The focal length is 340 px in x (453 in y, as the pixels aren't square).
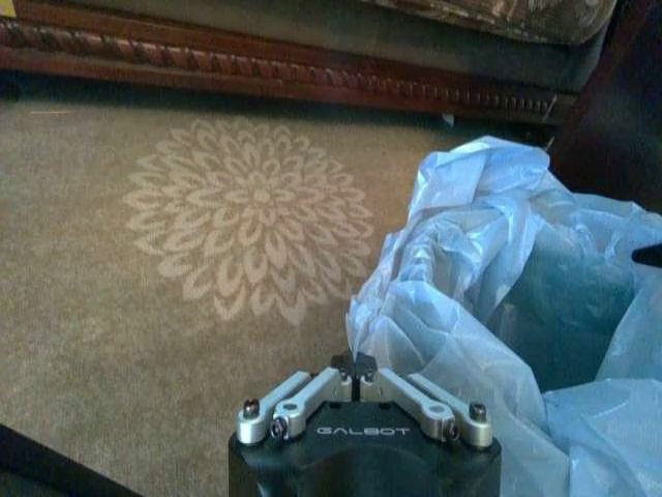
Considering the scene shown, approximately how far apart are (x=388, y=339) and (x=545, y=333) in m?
0.184

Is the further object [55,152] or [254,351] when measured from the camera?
[55,152]

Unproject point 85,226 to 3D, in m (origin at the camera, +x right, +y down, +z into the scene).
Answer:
(-0.367, -0.028, 0.487)

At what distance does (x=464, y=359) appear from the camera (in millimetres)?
174

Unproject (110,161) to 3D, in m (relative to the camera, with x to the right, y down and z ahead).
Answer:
(-0.393, -0.118, 0.580)

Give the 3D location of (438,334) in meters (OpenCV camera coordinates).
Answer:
(0.055, 0.034, 0.182)

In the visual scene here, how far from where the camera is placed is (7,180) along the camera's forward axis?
1.628ft

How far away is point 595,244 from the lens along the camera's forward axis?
272 millimetres

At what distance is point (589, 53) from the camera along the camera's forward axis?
98.9 cm

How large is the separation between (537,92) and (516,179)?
0.927 meters

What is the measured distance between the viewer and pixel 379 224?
2.251ft

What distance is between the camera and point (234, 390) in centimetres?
41.1

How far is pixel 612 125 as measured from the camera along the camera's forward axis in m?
0.519

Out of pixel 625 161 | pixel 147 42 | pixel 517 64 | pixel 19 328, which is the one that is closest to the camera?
pixel 19 328

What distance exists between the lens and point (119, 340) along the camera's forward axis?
406 mm

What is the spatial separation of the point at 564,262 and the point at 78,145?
71.8 cm

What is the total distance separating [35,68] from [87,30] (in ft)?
0.300

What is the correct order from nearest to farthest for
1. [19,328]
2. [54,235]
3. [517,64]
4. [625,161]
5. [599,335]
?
[599,335] < [19,328] < [54,235] < [625,161] < [517,64]

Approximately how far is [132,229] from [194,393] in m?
0.236

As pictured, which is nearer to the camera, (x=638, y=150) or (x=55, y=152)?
(x=638, y=150)

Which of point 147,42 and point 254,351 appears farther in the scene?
point 147,42

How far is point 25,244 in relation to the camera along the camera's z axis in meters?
0.444
